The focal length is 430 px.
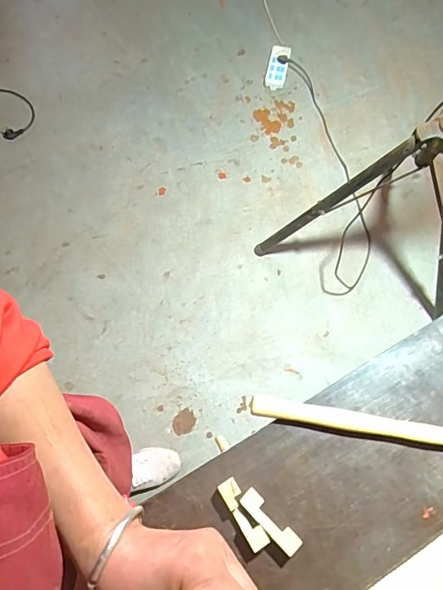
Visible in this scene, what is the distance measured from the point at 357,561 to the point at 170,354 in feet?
3.000

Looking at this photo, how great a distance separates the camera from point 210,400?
1.303 meters

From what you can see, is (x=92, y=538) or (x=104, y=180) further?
(x=104, y=180)

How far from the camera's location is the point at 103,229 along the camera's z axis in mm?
1463

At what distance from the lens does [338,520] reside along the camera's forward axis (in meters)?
0.515

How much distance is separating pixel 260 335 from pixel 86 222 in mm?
707

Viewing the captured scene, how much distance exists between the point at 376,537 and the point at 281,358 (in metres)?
0.833

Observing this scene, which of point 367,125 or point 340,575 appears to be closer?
point 340,575

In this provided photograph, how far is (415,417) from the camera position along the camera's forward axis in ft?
1.808

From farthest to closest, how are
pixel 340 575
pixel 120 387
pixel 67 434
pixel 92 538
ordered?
pixel 120 387, pixel 340 575, pixel 67 434, pixel 92 538

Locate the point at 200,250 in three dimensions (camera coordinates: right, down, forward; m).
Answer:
(-0.071, -0.149, 1.446)

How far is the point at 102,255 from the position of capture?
1.436 m

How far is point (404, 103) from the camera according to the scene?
64.20 inches

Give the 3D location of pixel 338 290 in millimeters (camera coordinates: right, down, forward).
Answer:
(384, -13, 1405)

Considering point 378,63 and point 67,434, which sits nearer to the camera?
point 67,434

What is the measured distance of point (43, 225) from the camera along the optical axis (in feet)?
4.828

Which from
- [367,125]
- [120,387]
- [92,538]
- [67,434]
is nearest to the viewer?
[92,538]

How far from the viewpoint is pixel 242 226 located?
4.838 ft

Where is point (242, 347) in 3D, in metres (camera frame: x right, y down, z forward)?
(0.067, 0.166, 1.358)

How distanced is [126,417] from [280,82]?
1334 mm

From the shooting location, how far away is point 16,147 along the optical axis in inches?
60.27

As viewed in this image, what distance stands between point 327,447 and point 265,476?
86mm

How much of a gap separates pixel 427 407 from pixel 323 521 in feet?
0.642
